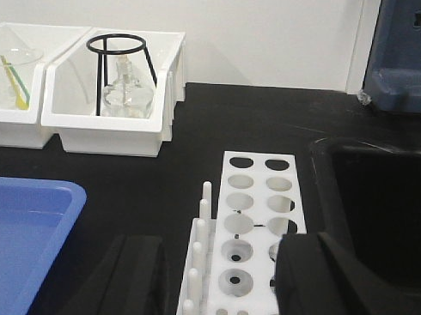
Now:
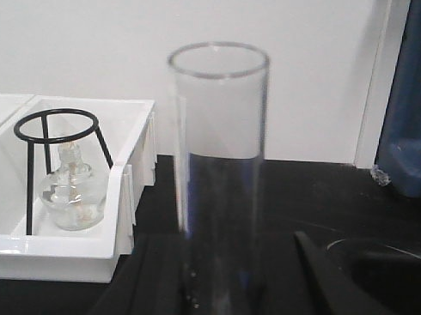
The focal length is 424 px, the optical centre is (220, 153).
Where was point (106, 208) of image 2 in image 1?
[154, 101]
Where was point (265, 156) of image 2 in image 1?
[273, 84]
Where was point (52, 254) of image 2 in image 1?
[119, 128]
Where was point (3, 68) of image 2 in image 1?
[65, 7]
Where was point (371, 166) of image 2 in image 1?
[358, 92]
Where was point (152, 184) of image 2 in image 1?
[183, 99]
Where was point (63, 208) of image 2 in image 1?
[118, 108]
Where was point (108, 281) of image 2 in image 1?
[155, 155]
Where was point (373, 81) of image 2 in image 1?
[361, 20]
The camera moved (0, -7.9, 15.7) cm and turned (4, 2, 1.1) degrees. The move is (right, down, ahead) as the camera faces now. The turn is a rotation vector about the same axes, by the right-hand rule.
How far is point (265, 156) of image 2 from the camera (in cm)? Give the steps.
Match in image 1: (273, 84)
Lens distortion: small
Without the rotation = (273, 84) rotated by (-4, -2, -1.1) degrees = (257, 113)
Shift in y = 113 - 156 = -43 px
Pixels from centre = 113 - 153 = -40 px
Depth = (focal length · move down - pixels from centre · move ahead) / shift = (424 · (-7.9) - (-40) · 15.7) / (-43) = (-3349.6 - (-628)) / (-43) = -2721.6 / (-43) = 63.3 cm
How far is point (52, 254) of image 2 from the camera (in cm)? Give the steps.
Match in image 1: (119, 128)
Lens distortion: small
Without the rotation = (119, 128) rotated by (-4, -2, -1.1) degrees = (103, 160)
Shift in y = 160 - 254 = -94 px
Pixels from centre = 160 - 153 = 7 px
Depth = (focal length · move down - pixels from centre · move ahead) / shift = (424 · (-7.9) - 7 · 15.7) / (-94) = (-3349.6 - 109.9) / (-94) = -3459.5 / (-94) = 36.8 cm
